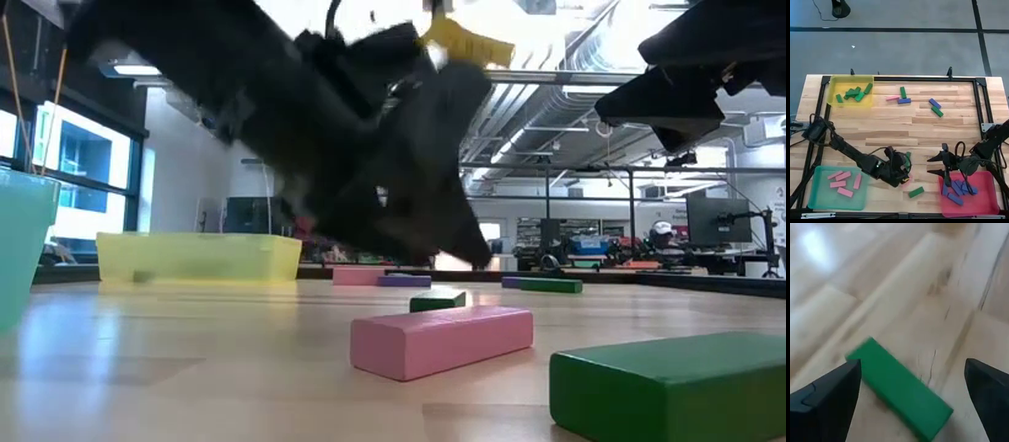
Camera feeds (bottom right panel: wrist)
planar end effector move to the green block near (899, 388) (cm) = 0.9 to the left, 1.9 down
